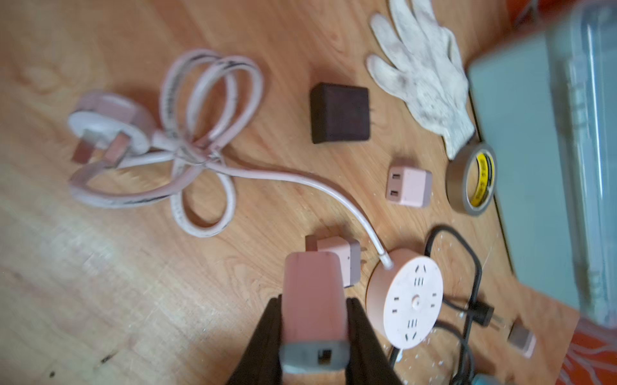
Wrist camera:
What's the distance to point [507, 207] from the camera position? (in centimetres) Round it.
35

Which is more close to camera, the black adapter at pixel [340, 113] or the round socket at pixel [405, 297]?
black adapter

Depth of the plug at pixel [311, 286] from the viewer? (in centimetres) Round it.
8

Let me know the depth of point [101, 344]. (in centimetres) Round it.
15

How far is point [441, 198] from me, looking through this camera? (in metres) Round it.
0.30

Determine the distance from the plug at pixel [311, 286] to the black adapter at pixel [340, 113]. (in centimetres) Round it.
14

